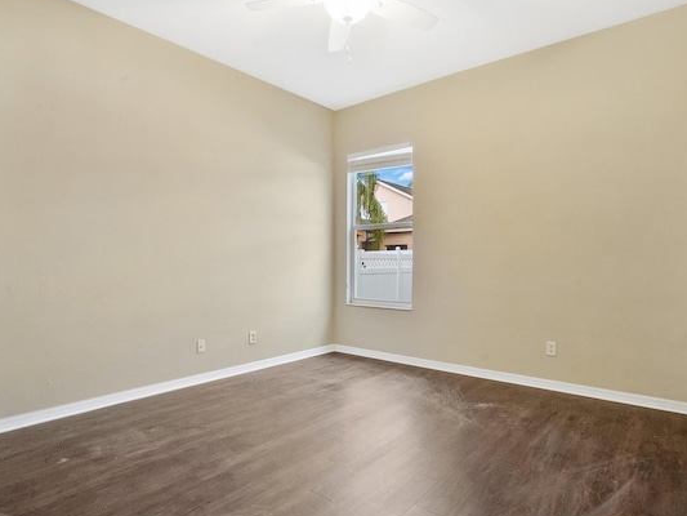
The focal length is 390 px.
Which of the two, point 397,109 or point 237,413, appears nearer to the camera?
point 237,413

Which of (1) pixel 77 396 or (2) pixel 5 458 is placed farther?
(1) pixel 77 396

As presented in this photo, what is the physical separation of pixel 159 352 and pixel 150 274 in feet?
2.13

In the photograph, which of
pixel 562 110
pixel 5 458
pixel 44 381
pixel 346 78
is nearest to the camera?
pixel 5 458

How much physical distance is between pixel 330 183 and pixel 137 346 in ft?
8.96

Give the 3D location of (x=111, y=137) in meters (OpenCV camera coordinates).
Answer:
(-1.73, -0.90, 2.93)

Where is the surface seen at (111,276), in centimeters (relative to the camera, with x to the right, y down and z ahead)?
(-173, 14, 292)

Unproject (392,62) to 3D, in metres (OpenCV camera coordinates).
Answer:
(0.45, -1.78, 3.59)

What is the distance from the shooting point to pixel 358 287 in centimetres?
471

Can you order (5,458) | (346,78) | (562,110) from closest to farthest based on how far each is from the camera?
(5,458) < (562,110) < (346,78)

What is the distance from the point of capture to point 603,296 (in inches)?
120

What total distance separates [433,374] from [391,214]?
1.79 m

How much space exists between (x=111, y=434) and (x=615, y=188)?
154 inches

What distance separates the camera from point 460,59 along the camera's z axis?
3.55 m

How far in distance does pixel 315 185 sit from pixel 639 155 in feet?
9.86

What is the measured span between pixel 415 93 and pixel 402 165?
2.42 ft

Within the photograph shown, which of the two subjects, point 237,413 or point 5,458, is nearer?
point 5,458

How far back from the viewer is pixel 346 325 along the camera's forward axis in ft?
15.2

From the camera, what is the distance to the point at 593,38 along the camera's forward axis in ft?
10.2

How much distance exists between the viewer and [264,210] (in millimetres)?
3983

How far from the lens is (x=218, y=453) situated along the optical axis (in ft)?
7.07

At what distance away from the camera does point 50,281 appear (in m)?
2.63

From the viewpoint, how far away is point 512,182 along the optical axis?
349cm
